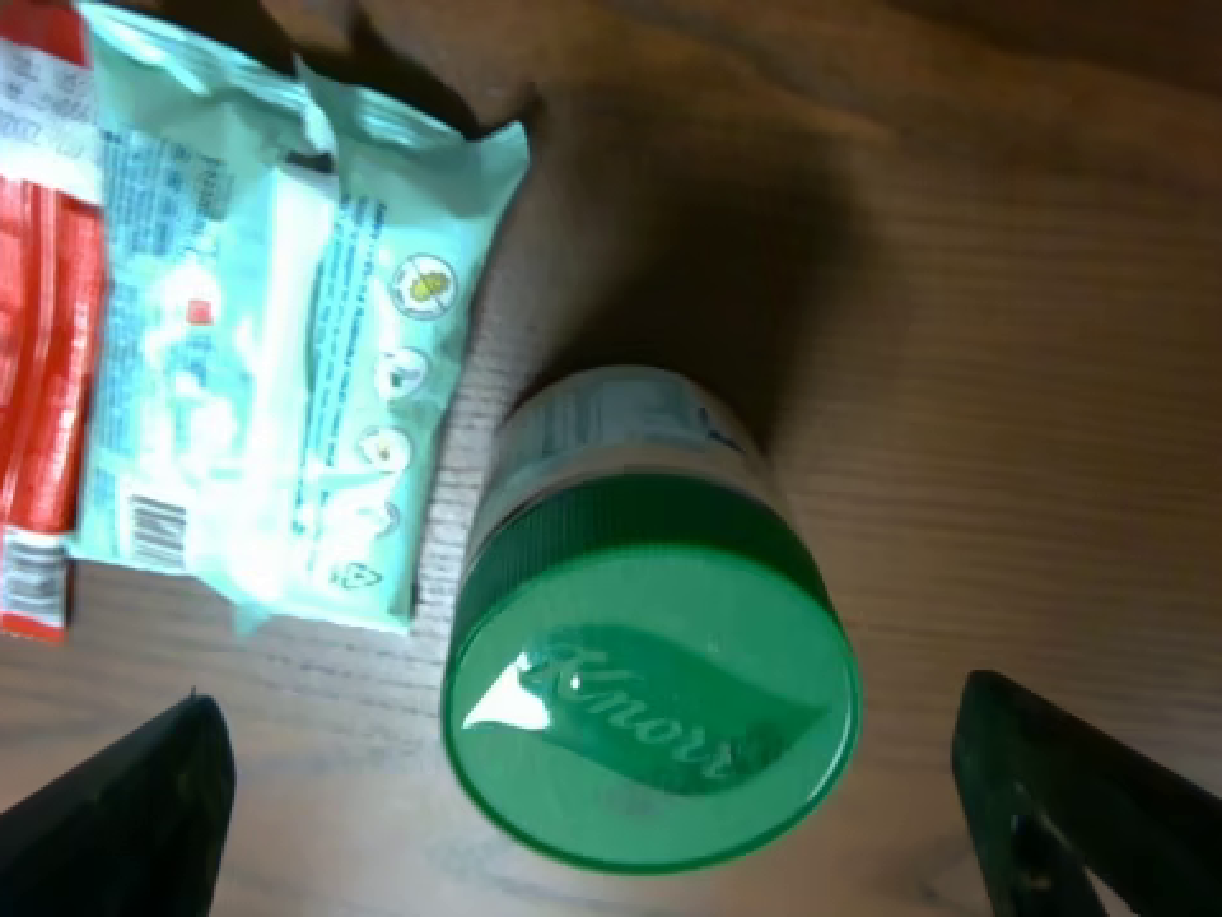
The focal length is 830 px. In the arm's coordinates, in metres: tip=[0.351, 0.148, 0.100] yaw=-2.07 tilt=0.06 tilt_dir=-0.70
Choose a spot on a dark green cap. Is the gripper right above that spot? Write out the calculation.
Dark green cap: at (653, 686)
Going straight down, the gripper lands at: (573, 621)
Gap right in the picture ≈ 0.012 m
Gap up in the picture ≈ -0.012 m
Picture right, in the arm's axes = (cos(yaw), sin(yaw)) = (cos(-2.07), sin(-2.07)) = (-0.479, -0.878)
Picture up, in the arm's axes = (-sin(yaw), cos(yaw)) = (0.878, -0.479)
Move = gap right · picture right + gap up · picture up = 0.012 · (-0.479, -0.878) + (-0.012) · (0.878, -0.479) = (-0.016, -0.005) m
Target = tip + move = (0.351, 0.148) + (-0.016, -0.005) = (0.335, 0.143) m
Distance to move = √((-0.016)² + (-0.005)²) = 0.017 m
Lined up (within 0.02 m)? 0.017 < 0.02, so yes
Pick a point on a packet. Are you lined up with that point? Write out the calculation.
Packet: at (3, 564)
Going straight down, the gripper lands at: (573, 621)
Gap right in the picture ≈ -0.139 m
Gap up in the picture ≈ -0.030 m (as if seen from straight overhead; perspective puts the point's pixel above the landing spot)
Picture right, in the arm's axes = (cos(yaw), sin(yaw)) = (cos(-2.07), sin(-2.07)) = (-0.479, -0.878)
Picture up, in the arm's axes = (-sin(yaw), cos(yaw)) = (0.878, -0.479)
Move = gap right · picture right + gap up · picture up = -0.139 · (-0.479, -0.878) + (-0.030) · (0.878, -0.479) = (0.040, 0.136) m
Target = tip + move = (0.351, 0.148) + (0.040, 0.136) = (0.391, 0.284) m
Distance to move = √(0.040² + 0.136²) = 0.142 m
Lined up (within 0.02 m)? 0.142 ≥ 0.02, so no
